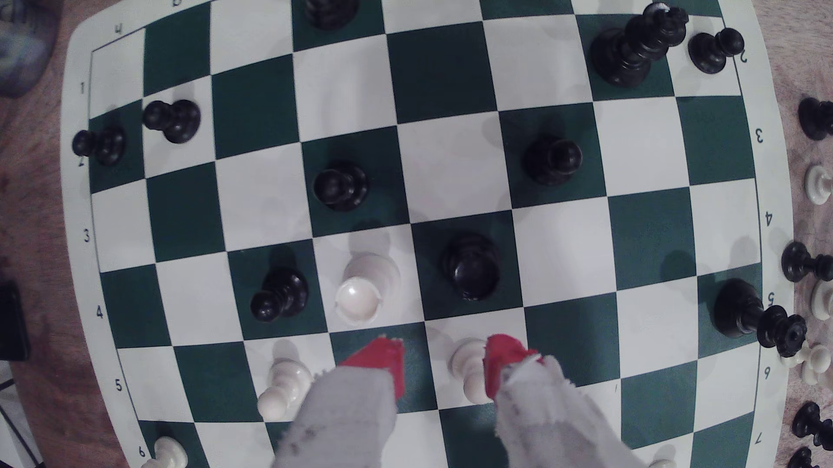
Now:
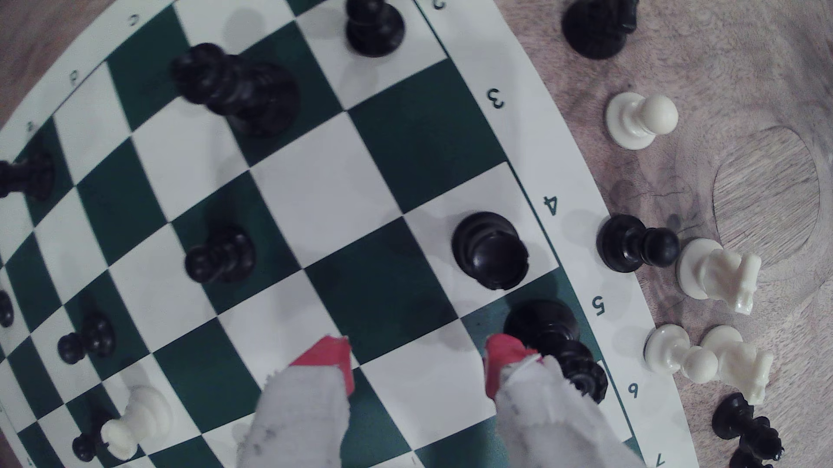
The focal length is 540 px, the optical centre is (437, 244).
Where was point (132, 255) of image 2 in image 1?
[443, 125]
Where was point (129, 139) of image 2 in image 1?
[480, 24]
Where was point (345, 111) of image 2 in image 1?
[675, 96]
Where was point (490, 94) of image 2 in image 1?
[757, 131]
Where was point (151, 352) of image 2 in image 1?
[419, 223]
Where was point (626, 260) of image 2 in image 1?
[799, 272]
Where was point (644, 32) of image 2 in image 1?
out of view
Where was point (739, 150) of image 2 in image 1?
out of view
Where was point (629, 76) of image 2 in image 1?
[821, 156]
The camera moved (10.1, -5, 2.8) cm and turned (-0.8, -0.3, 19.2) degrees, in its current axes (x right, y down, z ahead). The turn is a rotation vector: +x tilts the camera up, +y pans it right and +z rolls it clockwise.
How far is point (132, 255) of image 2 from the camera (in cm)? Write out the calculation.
In image 1: (443, 125)
Lens distortion: too large to triangulate
Depth by eye ≈ 16.8 cm
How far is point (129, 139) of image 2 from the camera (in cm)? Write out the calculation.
In image 1: (480, 24)
Lens distortion: too large to triangulate
Depth by eye ≈ 16.2 cm
